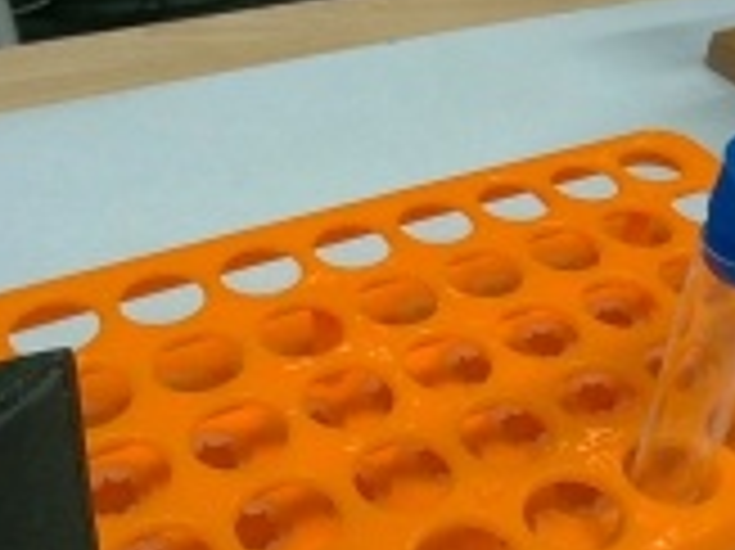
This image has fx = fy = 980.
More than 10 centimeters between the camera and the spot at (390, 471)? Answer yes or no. Yes.
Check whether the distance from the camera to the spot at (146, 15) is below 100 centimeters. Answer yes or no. No.
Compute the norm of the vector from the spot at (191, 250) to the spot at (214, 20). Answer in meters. 0.290 meters.
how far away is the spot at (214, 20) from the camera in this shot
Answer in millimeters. 493 millimeters.
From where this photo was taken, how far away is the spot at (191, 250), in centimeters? 22.9 centimeters.
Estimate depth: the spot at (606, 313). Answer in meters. 0.222 meters.
